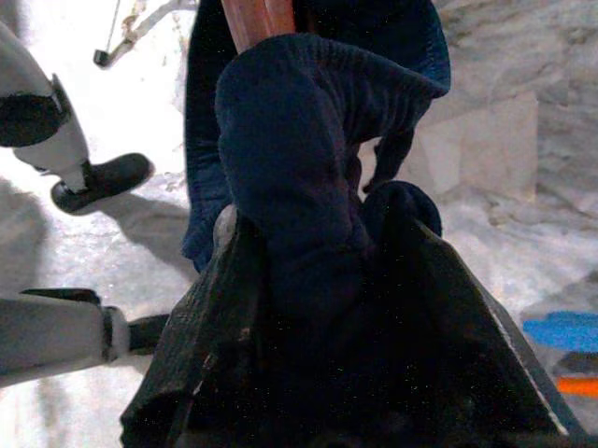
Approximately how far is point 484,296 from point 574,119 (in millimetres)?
1200

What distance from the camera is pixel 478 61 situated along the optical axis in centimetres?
99.6

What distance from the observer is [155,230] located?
0.74 metres

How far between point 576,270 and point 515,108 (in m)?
0.43

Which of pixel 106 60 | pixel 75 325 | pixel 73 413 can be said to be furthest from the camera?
pixel 106 60

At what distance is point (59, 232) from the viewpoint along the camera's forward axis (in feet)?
2.34

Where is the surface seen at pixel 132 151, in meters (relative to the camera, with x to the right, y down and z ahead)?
(-0.343, -0.139, 0.774)

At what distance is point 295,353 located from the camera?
0.07m

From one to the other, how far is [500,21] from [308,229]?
1249 mm

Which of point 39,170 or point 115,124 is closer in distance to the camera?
point 39,170

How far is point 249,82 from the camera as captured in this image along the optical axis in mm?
73

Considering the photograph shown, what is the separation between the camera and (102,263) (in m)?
0.71

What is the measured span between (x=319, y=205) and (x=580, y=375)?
101.4 cm

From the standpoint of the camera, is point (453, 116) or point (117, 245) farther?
point (453, 116)

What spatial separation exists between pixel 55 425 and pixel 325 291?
79.6 cm

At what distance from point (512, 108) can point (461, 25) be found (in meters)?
0.27

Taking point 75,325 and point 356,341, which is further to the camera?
point 75,325

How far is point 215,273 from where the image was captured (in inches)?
2.61

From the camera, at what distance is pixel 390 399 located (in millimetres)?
67

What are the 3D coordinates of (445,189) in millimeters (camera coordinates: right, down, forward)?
(338, -68, 876)

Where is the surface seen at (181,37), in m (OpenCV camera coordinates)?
(-0.268, -0.414, 0.858)

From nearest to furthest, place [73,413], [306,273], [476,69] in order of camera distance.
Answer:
[306,273]
[73,413]
[476,69]

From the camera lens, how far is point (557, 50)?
1.05m
